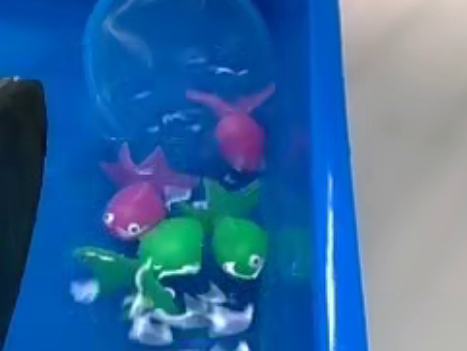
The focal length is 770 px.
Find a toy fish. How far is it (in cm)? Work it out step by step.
Location: (192, 243)
Edges: (102, 289), (199, 257)
Size in the image = sqrt((199 - 102)^2 + (289 - 257)^2) = 102 px
True size: about 3.1 cm
Distance = focal length * true size / size in the image = 770 * 3.1 / 102 = 23.4 cm
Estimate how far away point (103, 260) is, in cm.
23.3
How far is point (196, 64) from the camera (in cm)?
29.1
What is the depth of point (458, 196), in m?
0.309
